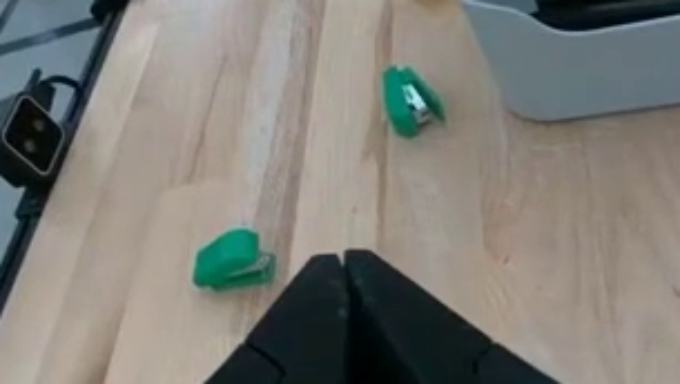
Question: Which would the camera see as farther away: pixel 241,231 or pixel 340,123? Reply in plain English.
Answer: It would be pixel 340,123.

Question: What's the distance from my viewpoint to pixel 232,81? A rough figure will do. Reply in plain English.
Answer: It's 46 centimeters away.

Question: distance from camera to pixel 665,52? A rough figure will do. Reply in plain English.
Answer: Depth: 30 centimeters.

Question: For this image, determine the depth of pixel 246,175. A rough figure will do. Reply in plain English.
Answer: Approximately 40 centimeters.

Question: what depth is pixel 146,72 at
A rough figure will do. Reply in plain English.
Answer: About 50 centimeters.

